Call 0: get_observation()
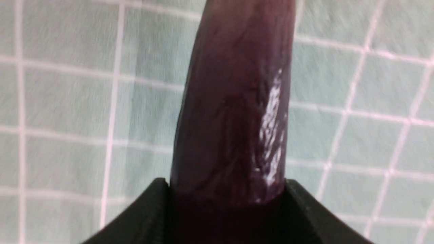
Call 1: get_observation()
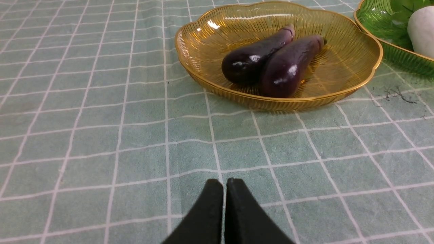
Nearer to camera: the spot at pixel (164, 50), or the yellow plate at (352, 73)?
the yellow plate at (352, 73)
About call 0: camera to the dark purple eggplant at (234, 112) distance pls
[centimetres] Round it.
8 centimeters
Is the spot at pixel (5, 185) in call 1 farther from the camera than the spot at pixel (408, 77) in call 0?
yes
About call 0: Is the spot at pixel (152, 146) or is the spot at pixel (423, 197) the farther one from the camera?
the spot at pixel (423, 197)
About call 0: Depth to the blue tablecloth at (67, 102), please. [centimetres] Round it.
17 centimeters
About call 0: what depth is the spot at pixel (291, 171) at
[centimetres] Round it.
21 centimeters
